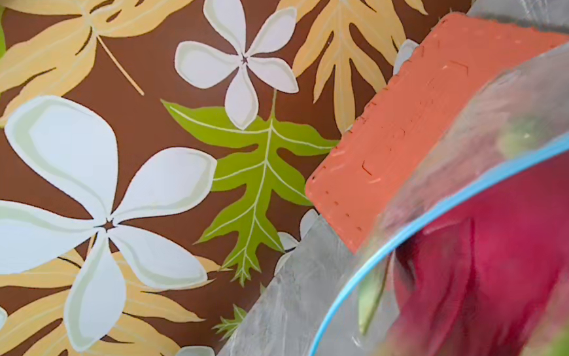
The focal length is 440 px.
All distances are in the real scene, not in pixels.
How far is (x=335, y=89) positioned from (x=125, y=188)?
283 mm

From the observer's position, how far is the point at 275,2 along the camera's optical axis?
0.526 meters

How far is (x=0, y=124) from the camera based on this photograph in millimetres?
448

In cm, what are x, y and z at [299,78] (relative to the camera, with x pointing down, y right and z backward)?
(-11.4, 2.3, -56.6)

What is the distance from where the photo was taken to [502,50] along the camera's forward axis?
412 millimetres

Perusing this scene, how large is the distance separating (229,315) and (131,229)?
0.184m

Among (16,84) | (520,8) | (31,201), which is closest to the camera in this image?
(16,84)

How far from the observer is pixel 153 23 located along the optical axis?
479 mm

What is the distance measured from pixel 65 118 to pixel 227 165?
6.89 inches

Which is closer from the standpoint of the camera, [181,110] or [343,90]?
[181,110]

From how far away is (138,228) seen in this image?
532mm

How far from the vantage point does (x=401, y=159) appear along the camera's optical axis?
433mm

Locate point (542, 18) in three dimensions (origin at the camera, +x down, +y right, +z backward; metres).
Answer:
(-0.167, 0.293, -0.476)

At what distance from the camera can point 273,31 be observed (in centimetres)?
53.4

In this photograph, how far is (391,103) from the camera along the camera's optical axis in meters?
0.492

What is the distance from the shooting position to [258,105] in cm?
55.3

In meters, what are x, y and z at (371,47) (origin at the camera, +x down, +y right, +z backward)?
(-0.163, 0.121, -0.596)

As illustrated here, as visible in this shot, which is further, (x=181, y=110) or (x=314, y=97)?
(x=314, y=97)

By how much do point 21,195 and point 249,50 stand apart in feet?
0.898

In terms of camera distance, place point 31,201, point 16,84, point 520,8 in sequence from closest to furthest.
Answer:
1. point 16,84
2. point 31,201
3. point 520,8

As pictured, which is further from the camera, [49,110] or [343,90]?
[343,90]

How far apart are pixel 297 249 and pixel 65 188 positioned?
0.265 m

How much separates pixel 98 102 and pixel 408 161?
0.317 m
